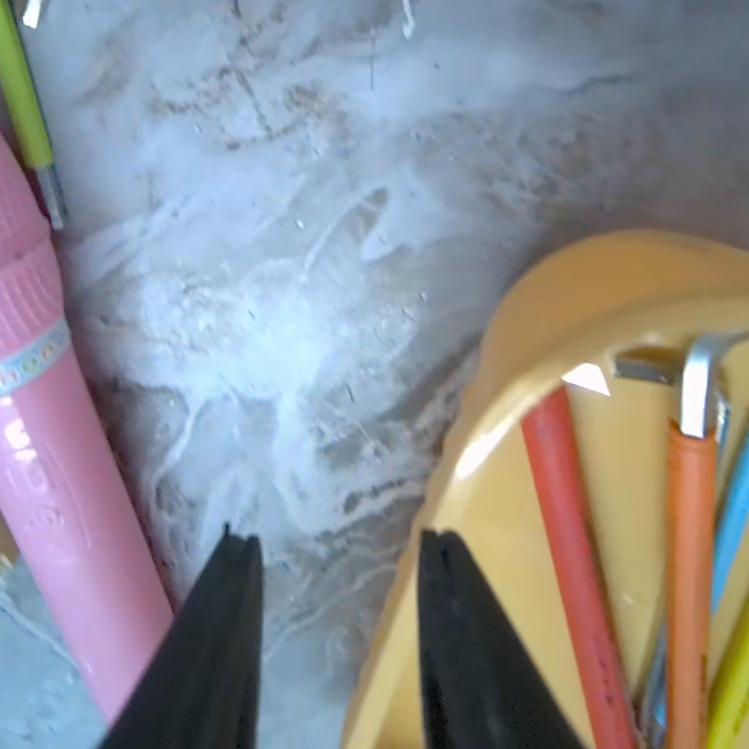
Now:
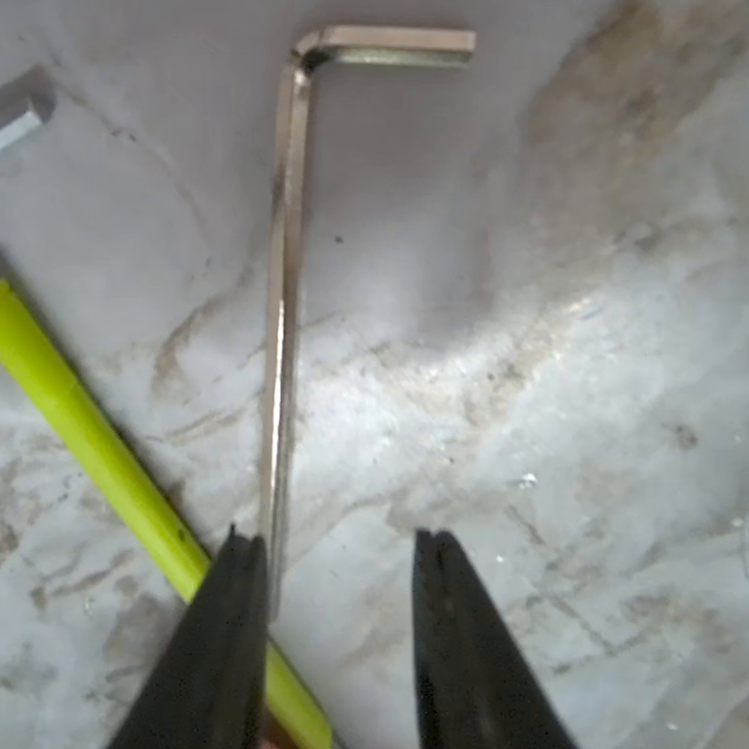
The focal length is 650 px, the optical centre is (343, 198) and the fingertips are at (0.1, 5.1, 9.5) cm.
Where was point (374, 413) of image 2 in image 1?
out of view
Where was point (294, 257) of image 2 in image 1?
out of view
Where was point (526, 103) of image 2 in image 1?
out of view
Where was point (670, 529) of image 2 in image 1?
[328, 25]
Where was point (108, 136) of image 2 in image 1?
out of view
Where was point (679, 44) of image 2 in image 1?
out of view
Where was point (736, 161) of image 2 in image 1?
out of view
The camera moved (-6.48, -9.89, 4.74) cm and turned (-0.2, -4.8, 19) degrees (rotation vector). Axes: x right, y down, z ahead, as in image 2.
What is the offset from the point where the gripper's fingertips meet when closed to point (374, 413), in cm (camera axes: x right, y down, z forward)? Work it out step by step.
Same point in image 1: out of view, so can't triangulate
Estimated depth ≈ 12.0 cm
Right of the camera ≈ 0.6 cm
Down from the camera ≈ 3.7 cm
From the fingertips = (right, down, depth) - fingertips = (0.6, 3.7, 12.0) - (0.1, 5.1, 9.5) = (0.5, -1.4, 2.5) cm
Would closing now pinch that exact spot? no
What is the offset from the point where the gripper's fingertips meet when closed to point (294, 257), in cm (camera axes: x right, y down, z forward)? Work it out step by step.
Same point in image 1: out of view, so can't triangulate
Estimated depth ≈ 11.1 cm
Right of the camera = (x - centre x) × depth / focal length = (294 - 343) × 11.1 / 650 = -0.8 cm
Down from the camera = (y - centre y) × depth / focal length = (257 - 198) × 11.1 / 650 = 1.0 cm
From the fingertips = (right, down, depth) - fingertips = (-0.8, 1.0, 11.1) - (0.1, 5.1, 9.5) = (-0.9, -4.1, 1.6) cm
Would closing now pinch that exact spot? no
